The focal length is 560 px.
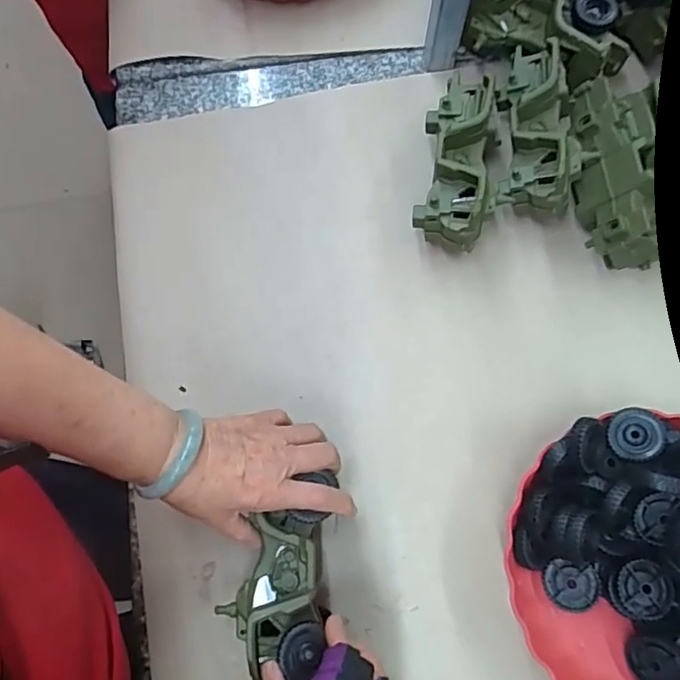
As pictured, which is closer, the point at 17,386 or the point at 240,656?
the point at 17,386

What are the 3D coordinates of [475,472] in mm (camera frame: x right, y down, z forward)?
(121, 118, 498)

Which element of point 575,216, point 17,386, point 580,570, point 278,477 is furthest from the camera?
point 575,216

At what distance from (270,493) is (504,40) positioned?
52.9cm

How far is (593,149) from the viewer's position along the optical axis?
540 millimetres

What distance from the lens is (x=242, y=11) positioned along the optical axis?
0.667 m

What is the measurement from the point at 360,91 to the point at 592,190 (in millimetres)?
277

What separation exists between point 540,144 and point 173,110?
0.402 meters

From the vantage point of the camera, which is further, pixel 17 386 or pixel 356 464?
pixel 356 464

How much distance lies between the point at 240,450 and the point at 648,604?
344 millimetres

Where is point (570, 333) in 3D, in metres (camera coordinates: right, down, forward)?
(0.220, -0.006, 0.533)

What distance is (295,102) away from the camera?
627mm

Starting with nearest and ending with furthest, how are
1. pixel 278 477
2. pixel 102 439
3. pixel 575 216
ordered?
pixel 102 439 < pixel 278 477 < pixel 575 216

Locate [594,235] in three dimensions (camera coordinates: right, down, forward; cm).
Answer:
(24.0, -9.9, 52.6)

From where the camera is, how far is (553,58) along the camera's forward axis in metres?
0.544

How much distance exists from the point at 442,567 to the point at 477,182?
1.122 ft

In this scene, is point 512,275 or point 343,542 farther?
point 512,275

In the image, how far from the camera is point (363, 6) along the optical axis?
683 millimetres

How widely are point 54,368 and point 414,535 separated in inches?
12.69

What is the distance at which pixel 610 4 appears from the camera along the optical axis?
0.569 meters

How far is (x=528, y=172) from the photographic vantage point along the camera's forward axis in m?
0.532

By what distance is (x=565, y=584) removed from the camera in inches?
18.32

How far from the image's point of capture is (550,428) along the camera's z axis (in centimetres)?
49.5
